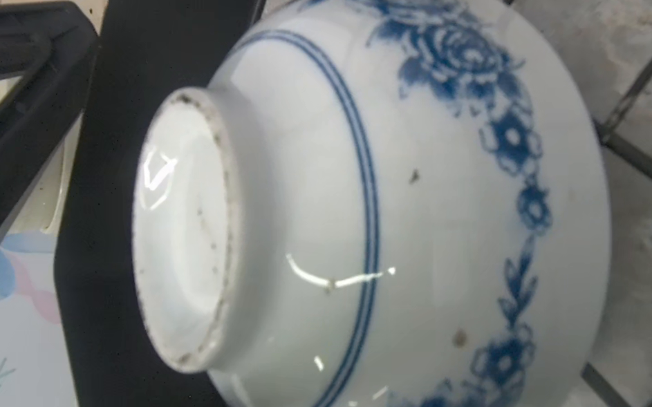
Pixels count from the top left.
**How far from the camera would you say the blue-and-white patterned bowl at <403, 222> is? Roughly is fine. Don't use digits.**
seven centimetres

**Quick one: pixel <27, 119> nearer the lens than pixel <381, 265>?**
no

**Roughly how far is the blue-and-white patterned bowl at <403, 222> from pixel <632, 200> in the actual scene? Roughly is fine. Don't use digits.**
six centimetres

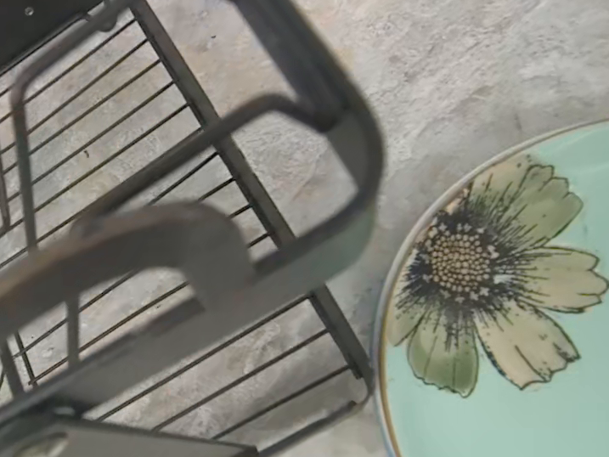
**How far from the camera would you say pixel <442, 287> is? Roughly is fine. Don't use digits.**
twenty-eight centimetres

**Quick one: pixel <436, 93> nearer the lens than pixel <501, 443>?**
no

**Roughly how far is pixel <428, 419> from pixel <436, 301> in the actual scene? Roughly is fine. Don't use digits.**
five centimetres

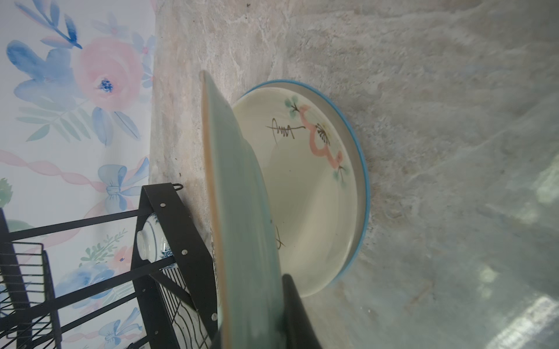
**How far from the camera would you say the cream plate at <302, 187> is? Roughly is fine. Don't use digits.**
nineteen centimetres

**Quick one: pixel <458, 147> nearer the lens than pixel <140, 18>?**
yes

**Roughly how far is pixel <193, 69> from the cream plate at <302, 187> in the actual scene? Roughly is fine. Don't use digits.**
twenty-eight centimetres

